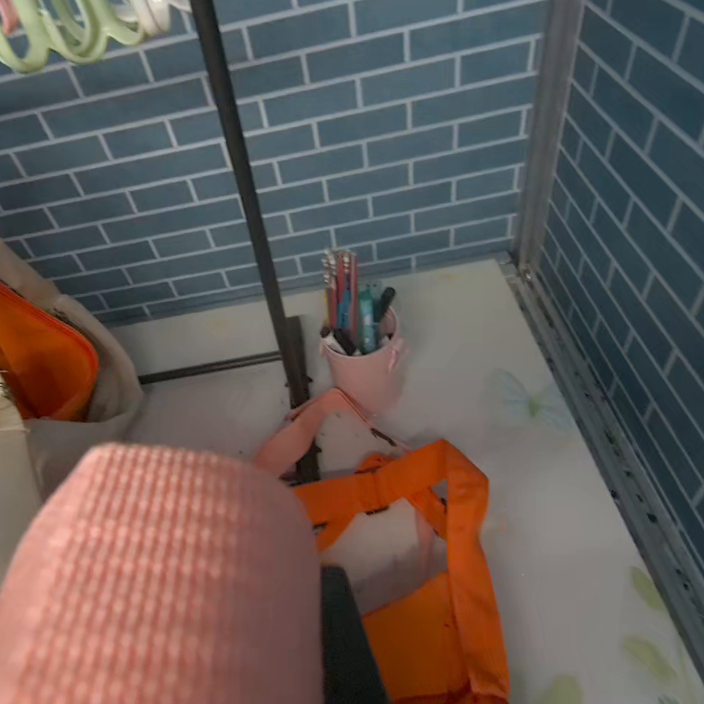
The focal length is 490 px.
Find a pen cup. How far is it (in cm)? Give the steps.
Pixel: (366, 375)
Endpoints: (336, 385), (405, 350)
Size in pixels = sqrt((405 - 336)**2 + (385 - 350)**2) = 77 px
Real size ~ 9.2 cm
Distance = focal length * real size / size in pixels = 490 * 9.2 / 77 = 58.5 cm
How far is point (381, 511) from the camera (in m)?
0.546
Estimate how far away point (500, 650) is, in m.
0.386
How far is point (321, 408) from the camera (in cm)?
61.3
